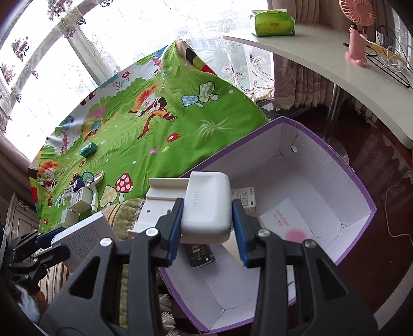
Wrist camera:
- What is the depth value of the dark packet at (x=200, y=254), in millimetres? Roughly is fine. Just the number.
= 244
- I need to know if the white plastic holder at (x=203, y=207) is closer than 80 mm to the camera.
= no
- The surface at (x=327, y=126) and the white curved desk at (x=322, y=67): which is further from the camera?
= surface at (x=327, y=126)
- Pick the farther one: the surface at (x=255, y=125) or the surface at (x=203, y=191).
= surface at (x=255, y=125)
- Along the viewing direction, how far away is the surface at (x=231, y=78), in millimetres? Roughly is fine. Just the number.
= 762
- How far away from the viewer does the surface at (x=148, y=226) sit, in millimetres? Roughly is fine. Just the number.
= 119
